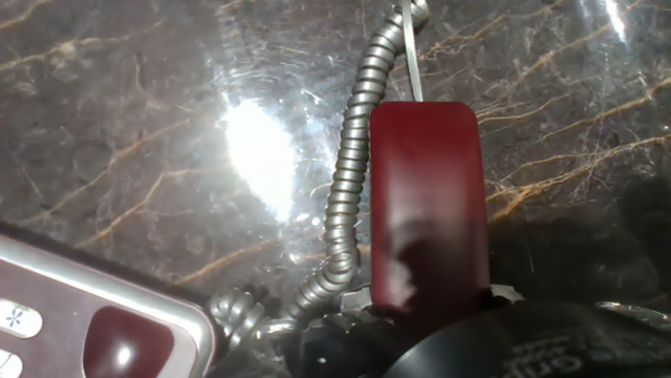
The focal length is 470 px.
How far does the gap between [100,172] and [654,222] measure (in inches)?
10.42

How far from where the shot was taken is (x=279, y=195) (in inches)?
8.91

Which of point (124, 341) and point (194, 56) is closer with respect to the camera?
point (124, 341)

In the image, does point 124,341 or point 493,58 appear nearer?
point 124,341

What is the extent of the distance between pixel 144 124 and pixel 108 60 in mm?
35

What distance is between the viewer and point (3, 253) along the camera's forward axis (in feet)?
0.652

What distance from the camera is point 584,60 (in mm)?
227

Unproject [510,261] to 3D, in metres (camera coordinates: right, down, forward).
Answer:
(0.080, 0.033, 0.227)

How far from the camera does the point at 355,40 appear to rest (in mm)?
227

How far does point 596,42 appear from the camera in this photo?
22.7cm

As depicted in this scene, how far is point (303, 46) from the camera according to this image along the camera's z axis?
227mm

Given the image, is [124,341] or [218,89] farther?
[218,89]

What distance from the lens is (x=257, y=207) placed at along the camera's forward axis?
22.6 centimetres

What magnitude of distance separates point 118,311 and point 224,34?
0.133 m

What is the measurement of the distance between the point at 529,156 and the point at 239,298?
14.9 centimetres

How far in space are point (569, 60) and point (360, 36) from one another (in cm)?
10.1

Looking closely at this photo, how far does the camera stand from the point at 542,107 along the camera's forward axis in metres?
0.227

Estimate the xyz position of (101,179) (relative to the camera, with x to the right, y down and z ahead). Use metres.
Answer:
(-0.114, -0.006, 0.226)

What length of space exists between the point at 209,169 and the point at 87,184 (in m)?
0.058

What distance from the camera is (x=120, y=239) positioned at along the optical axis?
0.741 ft

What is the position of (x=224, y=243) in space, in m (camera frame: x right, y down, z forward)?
(-0.056, 0.024, 0.226)
